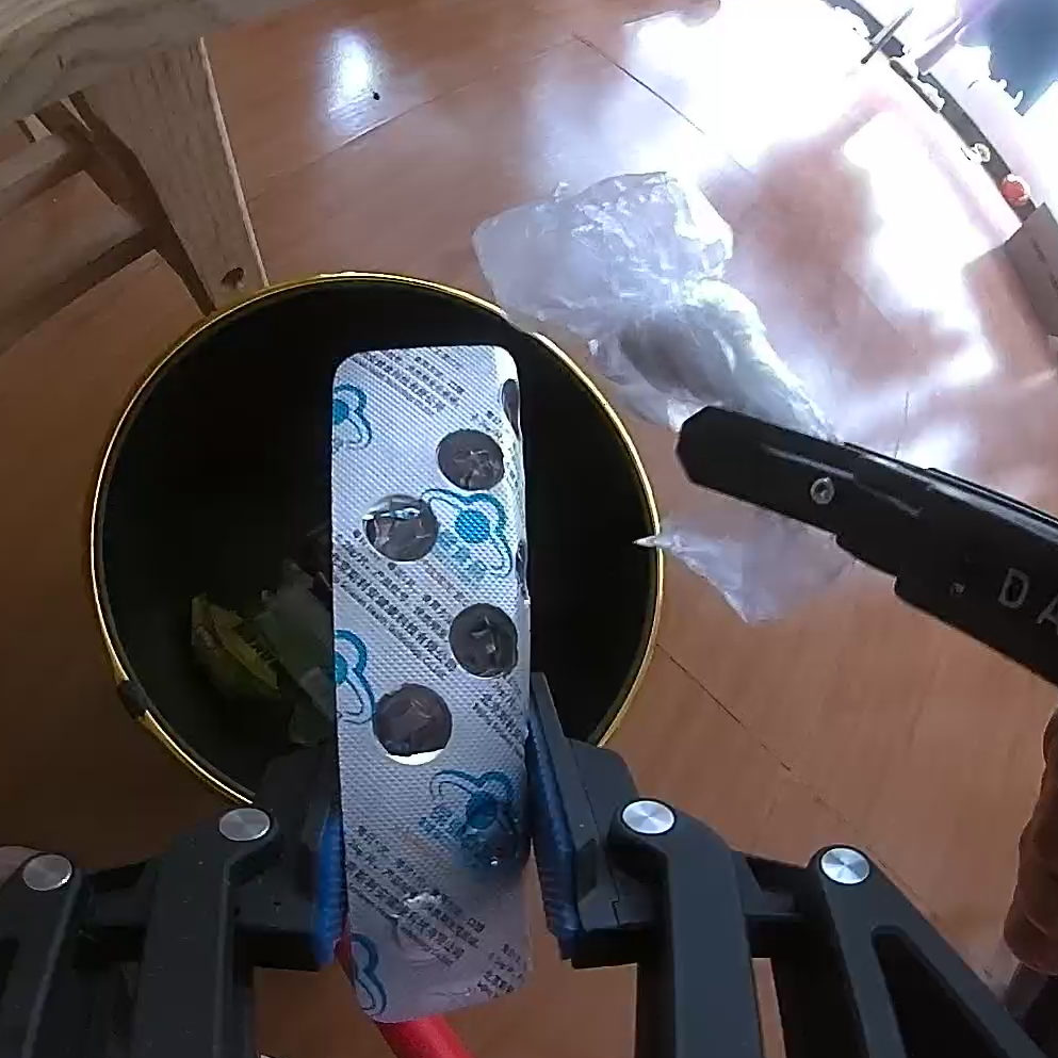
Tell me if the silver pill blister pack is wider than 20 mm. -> Yes
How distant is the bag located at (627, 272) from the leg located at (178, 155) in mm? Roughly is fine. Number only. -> 183
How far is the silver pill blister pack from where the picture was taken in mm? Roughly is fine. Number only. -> 103
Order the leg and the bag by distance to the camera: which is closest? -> bag
